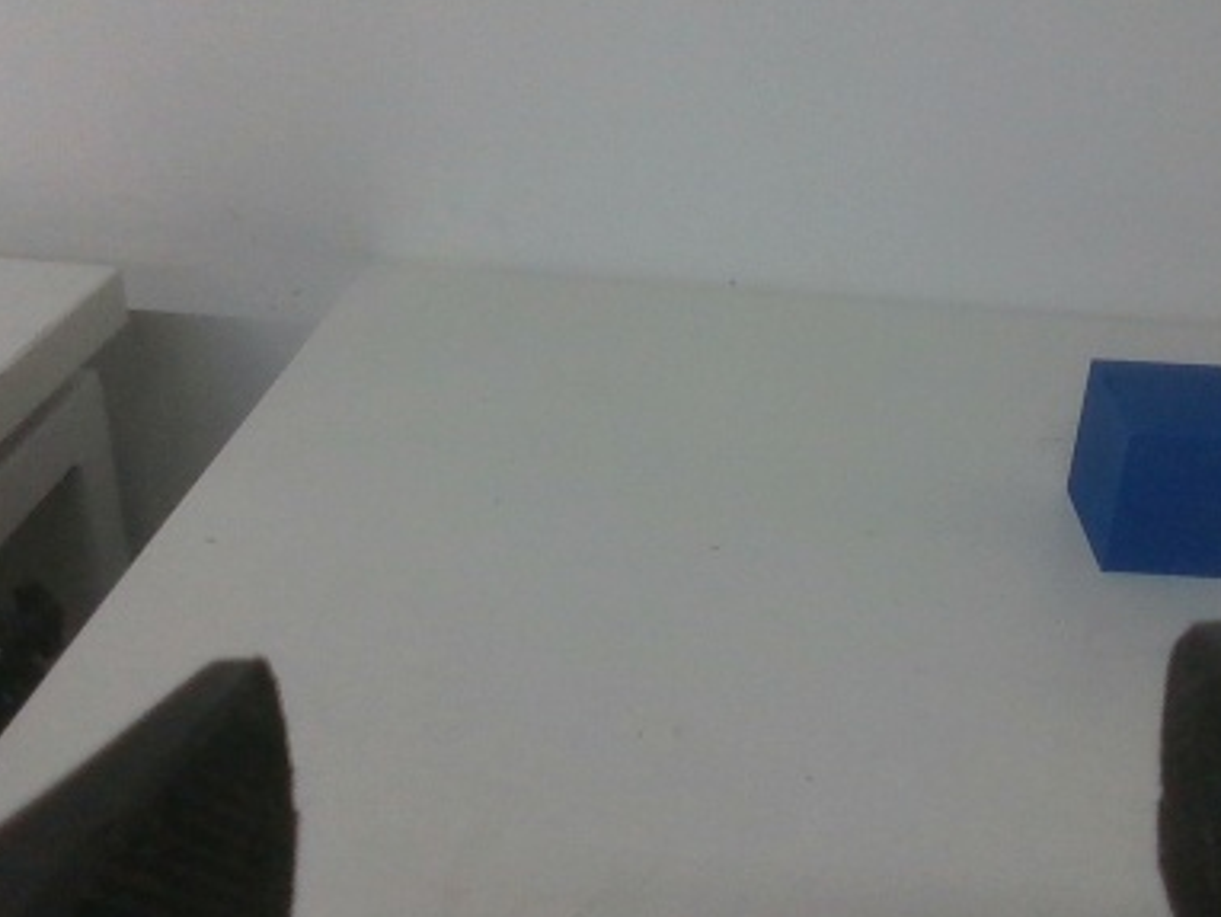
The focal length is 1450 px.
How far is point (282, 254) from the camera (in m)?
0.677
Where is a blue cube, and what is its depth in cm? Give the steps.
Position in the image: (1187, 442)
Edge pixels: (1176, 574), (1188, 367)
Size in pixels = √((1188 - 1176)² + (574 - 367)²) = 207 px
Real size ≈ 6.9 cm
Depth = focal length × real size / size in pixels = 1450 × 6.9 / 207 = 48.3 cm
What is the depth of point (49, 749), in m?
0.375
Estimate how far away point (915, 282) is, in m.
0.653
